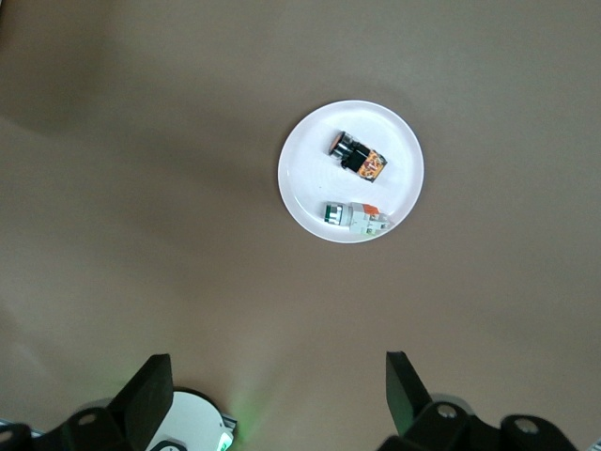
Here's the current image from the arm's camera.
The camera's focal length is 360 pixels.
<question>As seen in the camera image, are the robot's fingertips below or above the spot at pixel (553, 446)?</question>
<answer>above</answer>
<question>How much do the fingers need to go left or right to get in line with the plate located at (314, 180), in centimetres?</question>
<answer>2.9 cm right</answer>
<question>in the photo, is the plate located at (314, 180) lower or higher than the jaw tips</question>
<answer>higher</answer>
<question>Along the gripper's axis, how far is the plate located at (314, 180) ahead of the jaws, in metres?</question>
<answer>about 0.332 m</answer>
